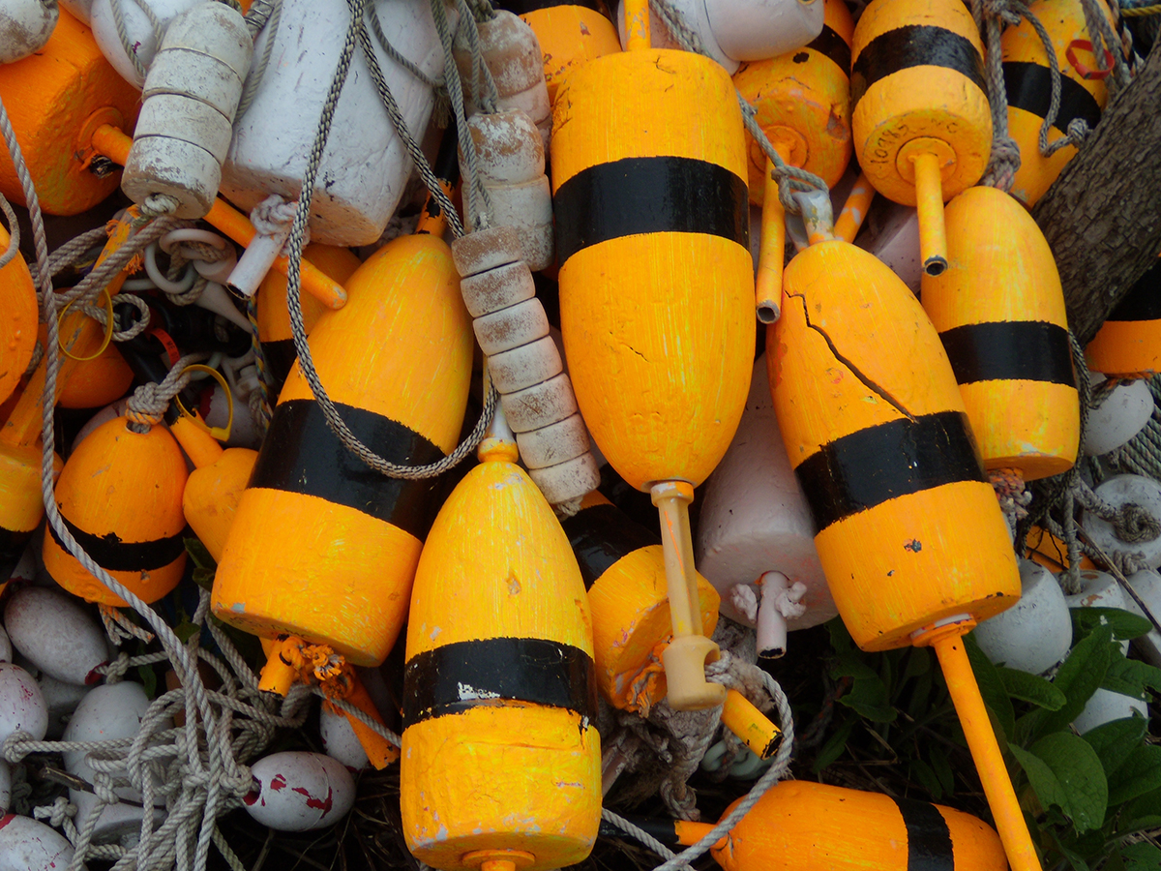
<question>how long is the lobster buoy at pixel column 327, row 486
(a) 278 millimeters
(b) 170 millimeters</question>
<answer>a</answer>
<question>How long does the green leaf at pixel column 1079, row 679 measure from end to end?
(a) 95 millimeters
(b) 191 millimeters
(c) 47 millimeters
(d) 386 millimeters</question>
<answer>a</answer>
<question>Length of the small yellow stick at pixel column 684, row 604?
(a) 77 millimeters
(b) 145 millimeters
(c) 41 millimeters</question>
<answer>b</answer>
